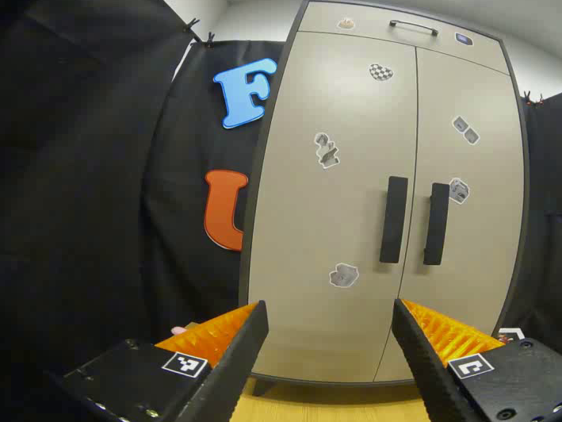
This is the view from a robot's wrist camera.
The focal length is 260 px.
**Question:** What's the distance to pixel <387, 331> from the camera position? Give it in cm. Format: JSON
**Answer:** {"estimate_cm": 36.5}

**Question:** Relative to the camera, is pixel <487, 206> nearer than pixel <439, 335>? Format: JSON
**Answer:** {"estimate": false}

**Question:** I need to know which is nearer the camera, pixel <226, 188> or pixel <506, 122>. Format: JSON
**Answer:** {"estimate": "pixel <506, 122>"}

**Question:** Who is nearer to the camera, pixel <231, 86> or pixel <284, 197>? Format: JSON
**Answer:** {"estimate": "pixel <284, 197>"}

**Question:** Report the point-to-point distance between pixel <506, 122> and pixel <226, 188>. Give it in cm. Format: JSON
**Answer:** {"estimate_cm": 84.2}

